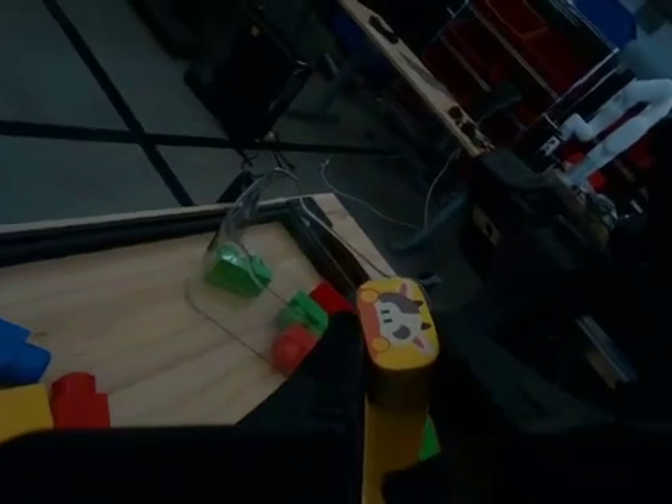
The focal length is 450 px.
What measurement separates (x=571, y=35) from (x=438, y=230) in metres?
1.770

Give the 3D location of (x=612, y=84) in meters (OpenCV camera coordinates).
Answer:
(1.973, -1.193, 3.113)

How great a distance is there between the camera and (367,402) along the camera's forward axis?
93mm

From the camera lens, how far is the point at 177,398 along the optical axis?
0.391 meters

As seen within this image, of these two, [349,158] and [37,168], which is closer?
[37,168]

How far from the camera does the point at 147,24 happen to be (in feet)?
8.522

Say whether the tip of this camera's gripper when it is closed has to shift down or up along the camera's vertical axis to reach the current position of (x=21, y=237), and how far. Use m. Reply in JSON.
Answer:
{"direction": "up", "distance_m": 0.032}

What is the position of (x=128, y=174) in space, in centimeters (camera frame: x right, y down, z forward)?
(-77.9, -29.2, 174.6)

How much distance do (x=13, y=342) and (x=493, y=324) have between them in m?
0.314

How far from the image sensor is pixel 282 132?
274.9 cm

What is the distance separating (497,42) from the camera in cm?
330.9

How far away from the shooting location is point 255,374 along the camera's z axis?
0.459 meters

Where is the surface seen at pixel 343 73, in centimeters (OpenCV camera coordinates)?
(6.2, -130.9, 333.5)

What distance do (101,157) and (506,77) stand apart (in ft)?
9.413

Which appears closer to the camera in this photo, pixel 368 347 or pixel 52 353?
pixel 368 347

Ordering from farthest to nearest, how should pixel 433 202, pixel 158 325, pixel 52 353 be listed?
1. pixel 433 202
2. pixel 158 325
3. pixel 52 353

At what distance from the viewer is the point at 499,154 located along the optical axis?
0.601 ft

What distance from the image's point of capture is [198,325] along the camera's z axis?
45.4cm

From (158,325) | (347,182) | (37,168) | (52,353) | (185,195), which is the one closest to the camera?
(52,353)

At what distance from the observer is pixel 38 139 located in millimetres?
1586

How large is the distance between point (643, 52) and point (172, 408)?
3.896m

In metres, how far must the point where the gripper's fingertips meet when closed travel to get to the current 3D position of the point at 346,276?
0.537

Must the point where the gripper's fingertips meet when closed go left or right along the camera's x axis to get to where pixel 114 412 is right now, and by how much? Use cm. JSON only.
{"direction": "left", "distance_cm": 18.5}

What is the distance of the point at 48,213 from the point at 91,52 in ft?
3.481

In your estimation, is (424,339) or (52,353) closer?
(424,339)

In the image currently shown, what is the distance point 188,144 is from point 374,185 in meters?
1.394

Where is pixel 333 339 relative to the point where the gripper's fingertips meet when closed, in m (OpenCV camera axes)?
(-0.016, -0.003, -0.020)
